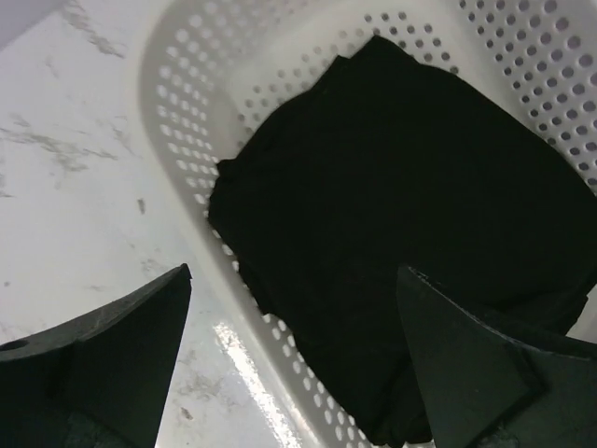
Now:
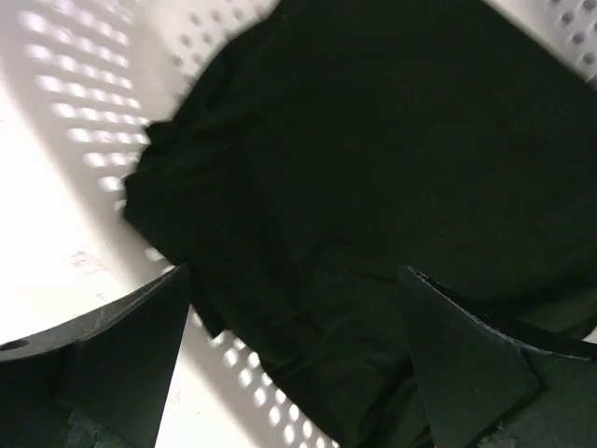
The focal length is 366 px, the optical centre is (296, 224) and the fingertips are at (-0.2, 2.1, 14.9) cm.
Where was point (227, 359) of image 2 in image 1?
[273, 335]
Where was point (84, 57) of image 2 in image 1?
[183, 113]
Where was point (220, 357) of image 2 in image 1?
[270, 332]
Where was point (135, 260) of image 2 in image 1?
[215, 252]
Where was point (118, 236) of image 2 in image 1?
[205, 233]
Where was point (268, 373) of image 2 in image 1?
[301, 353]
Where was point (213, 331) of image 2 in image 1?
[263, 311]
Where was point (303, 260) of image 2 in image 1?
[331, 265]
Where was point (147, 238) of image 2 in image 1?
[222, 237]
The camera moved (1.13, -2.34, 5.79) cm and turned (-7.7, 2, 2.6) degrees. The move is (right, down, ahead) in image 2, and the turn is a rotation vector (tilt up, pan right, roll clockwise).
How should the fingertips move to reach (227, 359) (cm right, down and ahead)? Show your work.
In image 1: (273, 335)
Lens distortion: small
Corrected for the turn = (273, 335) rotated by (7.7, -2, -2.6) degrees = (265, 284)
Parallax in y = 284 - 359 = -75 px
Pixels from centre = 284 - 224 = 60 px
Depth = (focal length × move down - pixels from centre × move ahead) / parallax = (366 × (-2.34) - 60 × 5.79) / (-75) = (-856.44 - 347.4) / (-75) = -1203.84 / (-75) = 16.1 cm
Right of the camera = (x - centre x) × depth / focal length = (227 - 296) × 16.1 / 366 = -3.0 cm
Down from the camera = (y - centre y) × depth / focal length = (359 - 224) × 16.1 / 366 = 5.9 cm
From the fingertips = (right, down, depth) - fingertips = (-3.0, 5.9, 16.1) - (-0.2, 2.1, 14.9) = (-2.8, 3.8, 1.2) cm
If I closed now, would that point be between the fingertips? no
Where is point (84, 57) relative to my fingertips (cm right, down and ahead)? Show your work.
In image 1: (183, 113)
Lens distortion: small
Corrected for the turn = (183, 113) rotated by (7.7, -2, -2.6) degrees = (156, 61)
Parallax in x = 156 - 84 = 72 px
Pixels from centre = 156 - 296 = -140 px
Depth = (focal length × move right - pixels from centre × move ahead) / parallax = (366 × 1.13 - (-140) × 5.79) / 72 = (413.58 - (-810.6)) / 72 = 1224.18 / 72 = 17.0 cm
Right of the camera ≈ -10.0 cm
Down from the camera ≈ -7.9 cm
From the fingertips = (right, down, depth) - fingertips = (-10.0, -7.9, 17.0) - (-0.2, 2.1, 14.9) = (-9.8, -10.0, 2.1) cm
If I closed now, would that point be between the fingertips? no
